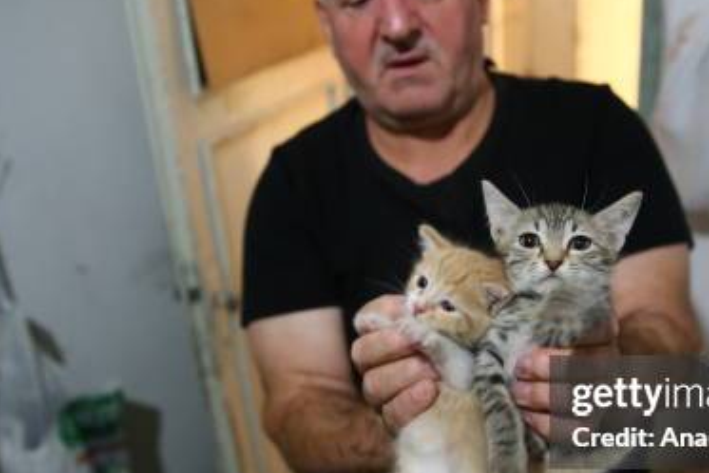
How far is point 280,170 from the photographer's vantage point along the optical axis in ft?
2.90

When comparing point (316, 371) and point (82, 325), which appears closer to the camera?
point (316, 371)

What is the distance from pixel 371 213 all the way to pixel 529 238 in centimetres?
21

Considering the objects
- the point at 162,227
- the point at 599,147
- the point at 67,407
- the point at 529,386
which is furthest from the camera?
the point at 162,227

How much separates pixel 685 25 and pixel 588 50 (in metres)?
0.15

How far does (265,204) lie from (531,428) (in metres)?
0.51

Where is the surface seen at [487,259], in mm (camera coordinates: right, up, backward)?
(114, -20, -554)

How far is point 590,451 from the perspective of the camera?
1.90 feet

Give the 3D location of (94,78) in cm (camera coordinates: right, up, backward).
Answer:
(-62, 38, -174)

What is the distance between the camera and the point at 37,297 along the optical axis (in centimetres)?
174

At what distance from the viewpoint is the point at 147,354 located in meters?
2.00

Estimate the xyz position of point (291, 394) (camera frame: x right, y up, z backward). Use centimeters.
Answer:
(-8, -20, -86)

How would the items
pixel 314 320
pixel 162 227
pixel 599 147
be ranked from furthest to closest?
pixel 162 227 > pixel 314 320 > pixel 599 147

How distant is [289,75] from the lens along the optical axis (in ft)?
3.29

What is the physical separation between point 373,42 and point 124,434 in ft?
5.38

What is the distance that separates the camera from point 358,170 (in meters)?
0.73

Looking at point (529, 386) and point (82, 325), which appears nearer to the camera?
point (529, 386)

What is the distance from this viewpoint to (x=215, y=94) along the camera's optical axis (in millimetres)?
1224

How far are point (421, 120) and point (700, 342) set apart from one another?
1.33 feet

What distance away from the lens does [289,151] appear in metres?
0.88

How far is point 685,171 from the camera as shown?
0.92 m

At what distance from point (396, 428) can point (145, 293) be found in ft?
4.92

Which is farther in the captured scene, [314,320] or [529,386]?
[314,320]
